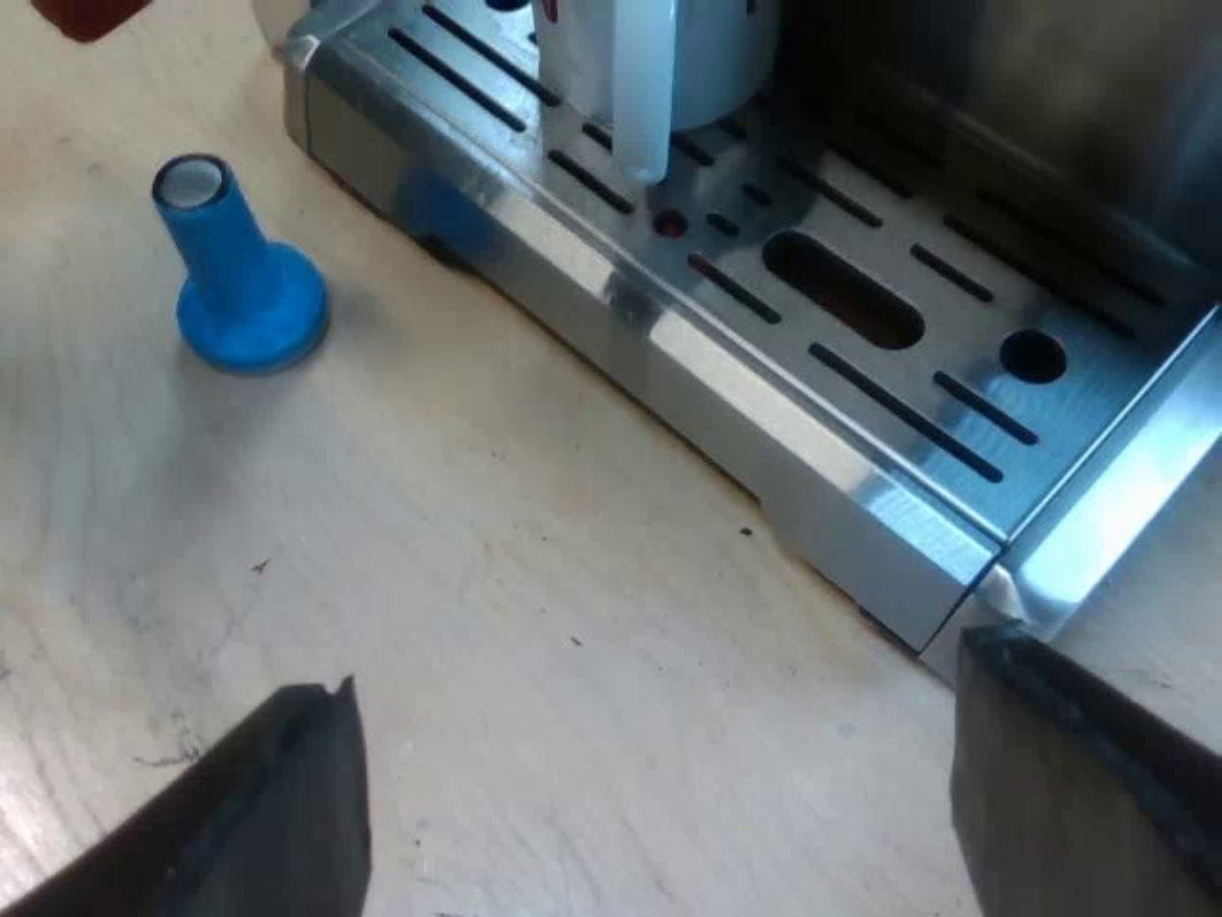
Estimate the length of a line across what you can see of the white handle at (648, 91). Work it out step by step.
True span: about 1.6 cm
Edges: (613, 91), (673, 91)
Apparent span = 673 - 613 = 60 px
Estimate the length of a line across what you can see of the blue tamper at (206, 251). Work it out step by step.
True span: about 7.2 cm
Edges: (153, 189), (297, 358)
Apparent span = sqrt((297 - 153)^2 + (358 - 189)^2) = 222 px
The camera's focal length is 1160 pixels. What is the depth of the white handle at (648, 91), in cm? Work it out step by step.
Distance from the camera = focal length * true span / apparent span = 1160 * 1.6 / 60 = 30.9 cm
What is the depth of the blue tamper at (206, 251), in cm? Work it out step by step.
Distance from the camera = focal length * true span / apparent span = 1160 * 7.2 / 222 = 37.6 cm
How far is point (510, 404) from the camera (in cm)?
40.2
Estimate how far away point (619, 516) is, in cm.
38.2
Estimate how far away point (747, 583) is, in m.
0.37
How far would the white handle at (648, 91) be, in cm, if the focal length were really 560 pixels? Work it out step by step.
Distance from the camera = focal length * true span / apparent span = 560 * 1.6 / 60 = 14.9 cm
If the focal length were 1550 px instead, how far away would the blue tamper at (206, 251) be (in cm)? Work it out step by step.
Distance from the camera = focal length * true span / apparent span = 1550 * 7.2 / 222 = 50.3 cm
